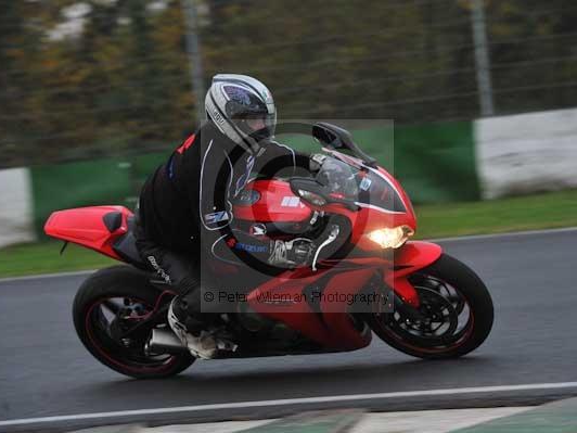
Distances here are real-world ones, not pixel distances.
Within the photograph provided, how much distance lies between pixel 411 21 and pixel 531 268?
7.27 m

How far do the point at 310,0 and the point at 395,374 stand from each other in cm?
1198

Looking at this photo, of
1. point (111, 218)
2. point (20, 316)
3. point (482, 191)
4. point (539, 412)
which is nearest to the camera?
point (539, 412)

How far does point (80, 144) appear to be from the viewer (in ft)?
76.9

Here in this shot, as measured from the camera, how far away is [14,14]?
2314cm

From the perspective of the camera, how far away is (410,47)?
23.1 m

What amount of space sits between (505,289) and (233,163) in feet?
15.9

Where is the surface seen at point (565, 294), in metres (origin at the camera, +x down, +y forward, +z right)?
(0.56, 14.40, 2.00)

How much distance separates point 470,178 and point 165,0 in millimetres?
4125

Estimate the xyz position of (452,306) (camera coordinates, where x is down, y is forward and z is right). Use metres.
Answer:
(0.51, 11.19, 0.92)

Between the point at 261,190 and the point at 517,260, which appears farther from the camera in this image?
the point at 517,260

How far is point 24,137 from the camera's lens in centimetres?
2348

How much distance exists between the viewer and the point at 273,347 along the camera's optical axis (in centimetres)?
1160

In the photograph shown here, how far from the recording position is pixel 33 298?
17479 millimetres

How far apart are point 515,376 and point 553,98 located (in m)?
12.3

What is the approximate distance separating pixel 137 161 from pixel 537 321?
1055 centimetres

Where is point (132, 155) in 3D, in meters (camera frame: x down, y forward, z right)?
(-0.71, 23.29, -1.82)

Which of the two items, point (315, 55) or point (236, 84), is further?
point (315, 55)

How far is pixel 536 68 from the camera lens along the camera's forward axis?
22878 millimetres

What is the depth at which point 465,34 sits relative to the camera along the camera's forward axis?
23.0m

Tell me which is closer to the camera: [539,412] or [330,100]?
[539,412]

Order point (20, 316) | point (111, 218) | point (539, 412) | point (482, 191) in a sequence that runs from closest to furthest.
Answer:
point (539, 412) < point (111, 218) < point (20, 316) < point (482, 191)

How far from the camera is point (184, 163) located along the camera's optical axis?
11.1 meters
